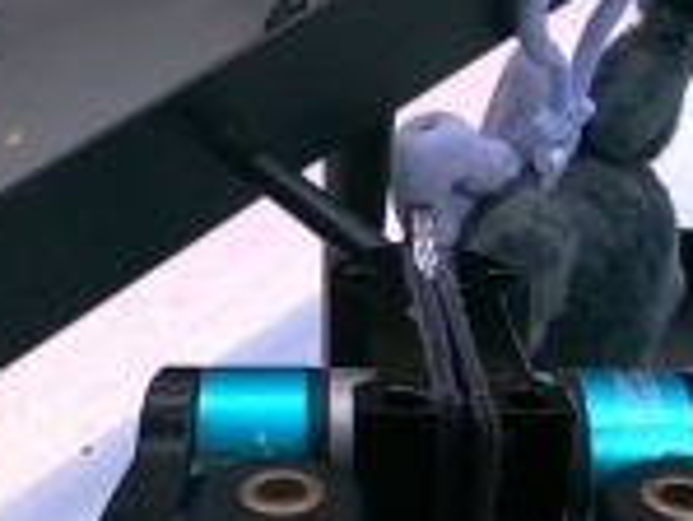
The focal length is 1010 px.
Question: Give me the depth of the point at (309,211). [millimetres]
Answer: 108 millimetres

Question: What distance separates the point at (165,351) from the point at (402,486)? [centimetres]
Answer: 28.0 centimetres

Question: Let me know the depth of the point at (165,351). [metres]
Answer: 0.352 metres

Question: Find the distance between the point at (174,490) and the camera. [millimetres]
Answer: 81 millimetres

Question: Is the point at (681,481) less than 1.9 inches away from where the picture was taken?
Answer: nope

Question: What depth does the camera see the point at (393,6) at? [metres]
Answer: 0.141 metres

